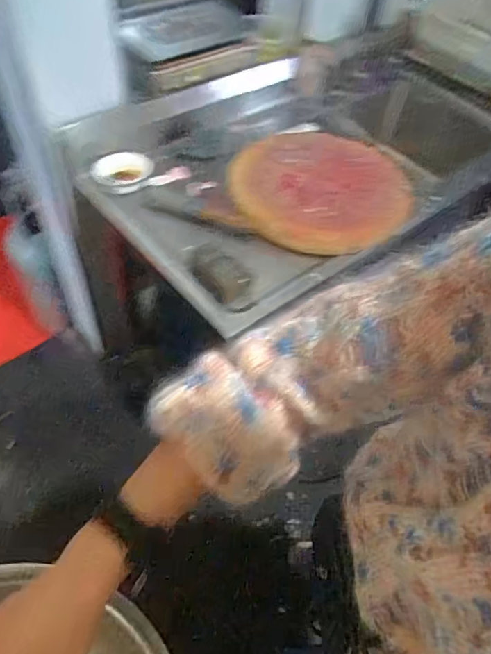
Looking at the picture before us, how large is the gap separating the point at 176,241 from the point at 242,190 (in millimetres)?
182

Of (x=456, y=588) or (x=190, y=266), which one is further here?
(x=190, y=266)

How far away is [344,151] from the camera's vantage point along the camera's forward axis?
3.933 ft

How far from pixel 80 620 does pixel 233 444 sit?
16.0cm

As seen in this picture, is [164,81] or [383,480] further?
[164,81]

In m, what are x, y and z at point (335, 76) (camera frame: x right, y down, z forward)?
(0.246, -0.687, 1.326)

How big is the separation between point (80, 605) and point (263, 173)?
93.4 centimetres

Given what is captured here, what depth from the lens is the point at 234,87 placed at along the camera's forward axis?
4.035ft

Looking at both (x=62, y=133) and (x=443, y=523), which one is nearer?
(x=443, y=523)

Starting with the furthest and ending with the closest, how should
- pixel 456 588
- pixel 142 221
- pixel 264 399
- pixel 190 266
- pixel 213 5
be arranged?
pixel 213 5 → pixel 142 221 → pixel 190 266 → pixel 264 399 → pixel 456 588

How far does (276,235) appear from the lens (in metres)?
1.010

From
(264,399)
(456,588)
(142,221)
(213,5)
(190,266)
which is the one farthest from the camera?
(213,5)

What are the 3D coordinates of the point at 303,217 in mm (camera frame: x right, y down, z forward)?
(124, -235, 1038)

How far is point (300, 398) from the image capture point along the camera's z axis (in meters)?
0.382

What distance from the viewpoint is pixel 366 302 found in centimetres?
34.9

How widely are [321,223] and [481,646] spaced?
2.826ft

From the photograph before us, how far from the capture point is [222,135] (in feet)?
4.067

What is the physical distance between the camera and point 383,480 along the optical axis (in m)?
0.416

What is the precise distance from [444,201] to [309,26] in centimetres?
76.9

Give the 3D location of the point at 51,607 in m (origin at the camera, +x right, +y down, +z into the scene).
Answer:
(-0.133, 0.192, 0.335)

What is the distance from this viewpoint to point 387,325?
0.330m

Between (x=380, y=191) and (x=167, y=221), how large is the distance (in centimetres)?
49.2

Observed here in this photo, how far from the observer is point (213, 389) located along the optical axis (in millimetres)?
372
